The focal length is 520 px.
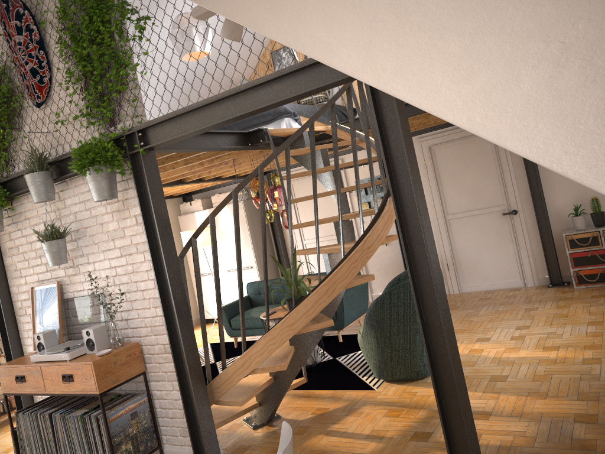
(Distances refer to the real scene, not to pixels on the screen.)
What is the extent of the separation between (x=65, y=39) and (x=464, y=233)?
5.57 m

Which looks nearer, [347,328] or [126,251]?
[126,251]

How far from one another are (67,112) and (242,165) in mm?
2735

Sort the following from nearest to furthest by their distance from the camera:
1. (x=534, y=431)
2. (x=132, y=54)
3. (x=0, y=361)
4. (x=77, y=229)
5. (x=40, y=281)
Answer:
1. (x=534, y=431)
2. (x=132, y=54)
3. (x=77, y=229)
4. (x=40, y=281)
5. (x=0, y=361)

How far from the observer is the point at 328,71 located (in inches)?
117

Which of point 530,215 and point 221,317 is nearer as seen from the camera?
point 221,317

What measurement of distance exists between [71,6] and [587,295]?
6.04m

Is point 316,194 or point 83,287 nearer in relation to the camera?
point 316,194

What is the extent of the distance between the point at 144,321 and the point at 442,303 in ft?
7.77

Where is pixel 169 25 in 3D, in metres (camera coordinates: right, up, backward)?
(-1.74, 2.35, -6.84)

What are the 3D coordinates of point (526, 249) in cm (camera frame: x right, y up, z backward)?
(300, -60, -700)

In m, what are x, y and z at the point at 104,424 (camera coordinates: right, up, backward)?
(-1.40, -1.55, -3.69)

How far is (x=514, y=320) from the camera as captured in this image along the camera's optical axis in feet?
18.7

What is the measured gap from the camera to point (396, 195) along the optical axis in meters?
2.83

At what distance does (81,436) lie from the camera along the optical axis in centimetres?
387

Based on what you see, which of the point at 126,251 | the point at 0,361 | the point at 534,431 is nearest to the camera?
the point at 534,431

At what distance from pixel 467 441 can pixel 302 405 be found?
2076mm

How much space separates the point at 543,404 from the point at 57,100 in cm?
436

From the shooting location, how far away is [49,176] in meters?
4.19

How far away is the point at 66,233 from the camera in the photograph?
4222 mm

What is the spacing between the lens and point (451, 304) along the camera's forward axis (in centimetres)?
698

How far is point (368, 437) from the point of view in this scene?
3737mm

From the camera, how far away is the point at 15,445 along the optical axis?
433cm
